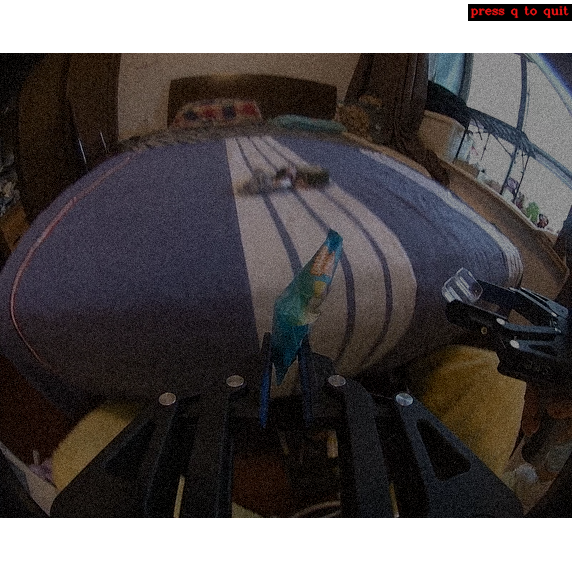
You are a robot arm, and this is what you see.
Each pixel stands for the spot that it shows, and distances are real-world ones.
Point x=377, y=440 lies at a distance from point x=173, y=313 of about 19cm.
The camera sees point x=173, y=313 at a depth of 18cm.
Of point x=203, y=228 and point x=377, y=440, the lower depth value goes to point x=377, y=440.
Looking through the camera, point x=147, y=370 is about 20cm away.
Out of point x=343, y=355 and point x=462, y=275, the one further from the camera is point x=343, y=355.
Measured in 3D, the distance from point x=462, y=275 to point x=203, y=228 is 29cm.
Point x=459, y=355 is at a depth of 40cm.
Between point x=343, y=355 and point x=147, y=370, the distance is 25cm.
